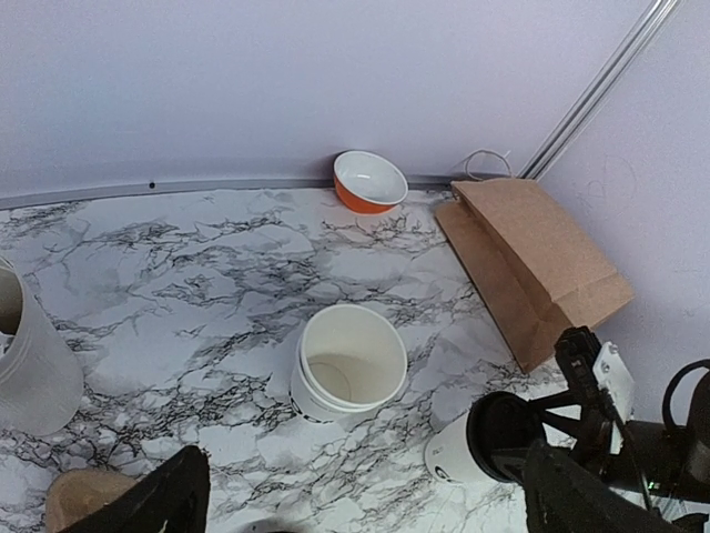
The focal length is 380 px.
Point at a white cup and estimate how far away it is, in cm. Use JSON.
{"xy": [351, 361], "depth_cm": 36.8}
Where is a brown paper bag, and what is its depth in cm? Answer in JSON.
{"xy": [544, 280], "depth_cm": 46.8}
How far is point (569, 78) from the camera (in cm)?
57.3
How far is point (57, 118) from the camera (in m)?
0.33
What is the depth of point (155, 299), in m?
0.38
